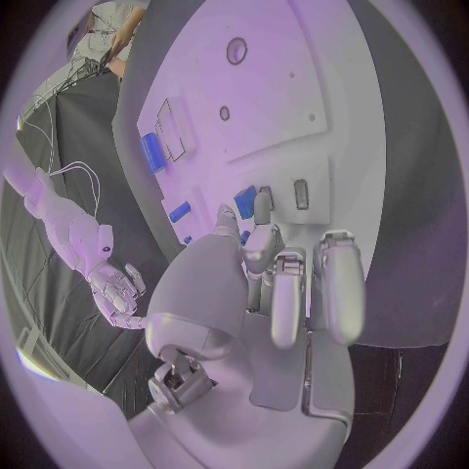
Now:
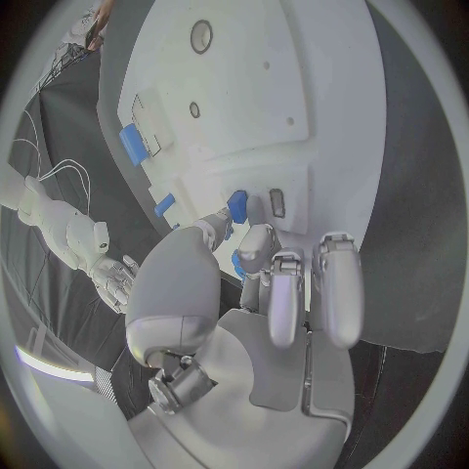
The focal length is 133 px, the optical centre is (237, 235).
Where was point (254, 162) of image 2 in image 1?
[279, 158]
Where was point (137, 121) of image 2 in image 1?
[161, 128]
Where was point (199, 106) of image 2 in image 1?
[230, 109]
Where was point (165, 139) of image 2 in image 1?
[189, 144]
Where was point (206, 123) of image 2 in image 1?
[235, 124]
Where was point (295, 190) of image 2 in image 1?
[317, 178]
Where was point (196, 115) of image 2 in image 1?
[226, 118]
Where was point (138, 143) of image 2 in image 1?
[157, 150]
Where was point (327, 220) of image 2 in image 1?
[347, 207]
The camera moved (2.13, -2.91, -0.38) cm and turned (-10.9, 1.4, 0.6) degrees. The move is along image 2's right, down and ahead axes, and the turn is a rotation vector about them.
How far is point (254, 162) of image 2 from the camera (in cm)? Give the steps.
Match in image 1: (279, 158)
Lens distortion: too large to triangulate
Estimated depth ~ 10.3 cm
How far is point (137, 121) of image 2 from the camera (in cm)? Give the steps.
Match in image 1: (161, 128)
Lens distortion: too large to triangulate
Estimated depth ~ 13.4 cm
